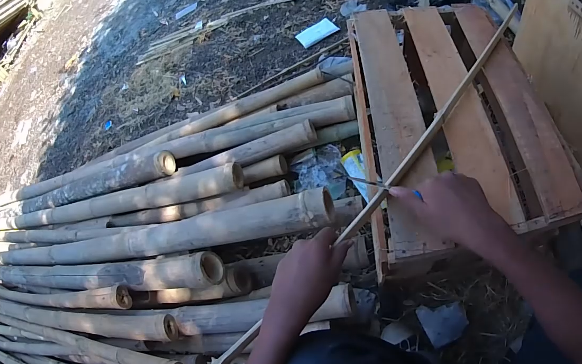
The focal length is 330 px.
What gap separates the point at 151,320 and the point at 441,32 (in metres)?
0.940

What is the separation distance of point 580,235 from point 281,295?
734 millimetres

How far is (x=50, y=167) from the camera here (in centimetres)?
197.4

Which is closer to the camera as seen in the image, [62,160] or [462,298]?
[462,298]

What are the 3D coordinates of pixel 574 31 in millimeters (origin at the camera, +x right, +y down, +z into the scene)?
(693, -347, 504)

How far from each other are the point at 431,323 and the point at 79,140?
225.2 centimetres

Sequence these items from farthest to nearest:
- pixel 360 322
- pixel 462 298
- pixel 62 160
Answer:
pixel 62 160 > pixel 360 322 > pixel 462 298

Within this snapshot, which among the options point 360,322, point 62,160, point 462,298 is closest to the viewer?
point 462,298

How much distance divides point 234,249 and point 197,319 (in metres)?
0.382

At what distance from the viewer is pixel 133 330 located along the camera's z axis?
2.289 ft

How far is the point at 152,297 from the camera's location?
2.961 feet

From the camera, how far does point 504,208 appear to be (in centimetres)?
40.9

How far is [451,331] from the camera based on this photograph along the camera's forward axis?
61.9 cm

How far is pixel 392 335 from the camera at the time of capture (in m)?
0.672

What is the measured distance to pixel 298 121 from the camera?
98.6 centimetres

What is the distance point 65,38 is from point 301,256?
504.3 cm

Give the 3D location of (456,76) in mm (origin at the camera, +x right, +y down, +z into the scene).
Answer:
(315, -196, 540)

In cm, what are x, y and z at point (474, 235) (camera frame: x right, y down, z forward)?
(20.9, 6.9, 33.3)

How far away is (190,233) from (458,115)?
0.628 meters

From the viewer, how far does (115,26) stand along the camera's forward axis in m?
2.692

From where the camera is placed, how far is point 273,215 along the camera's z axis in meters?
0.672
